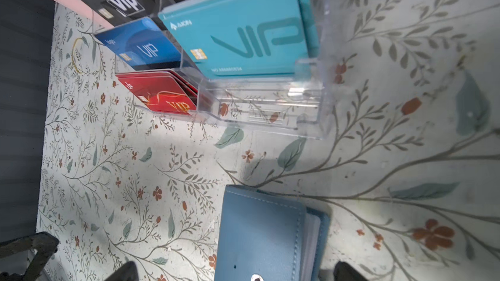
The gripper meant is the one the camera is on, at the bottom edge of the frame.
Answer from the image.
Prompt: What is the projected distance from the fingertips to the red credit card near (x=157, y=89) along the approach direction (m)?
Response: Roughly 0.131 m ahead of the tips.

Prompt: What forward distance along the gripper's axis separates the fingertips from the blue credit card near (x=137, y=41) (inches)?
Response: Approx. 4.9 in.

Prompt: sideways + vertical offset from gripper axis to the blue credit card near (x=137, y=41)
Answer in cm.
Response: The in-plane displacement from the gripper axis to the blue credit card near (x=137, y=41) amounts to 7.8 cm left and 9.5 cm up.

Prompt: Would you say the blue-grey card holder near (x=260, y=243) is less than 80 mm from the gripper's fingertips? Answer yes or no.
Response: yes

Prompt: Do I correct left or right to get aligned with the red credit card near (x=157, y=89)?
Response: Looks like left.

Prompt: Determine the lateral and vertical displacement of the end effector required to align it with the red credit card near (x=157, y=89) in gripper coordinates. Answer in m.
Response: The sideways and vertical offset from the gripper's axis to the red credit card near (x=157, y=89) is 0.071 m left and 0.059 m up.

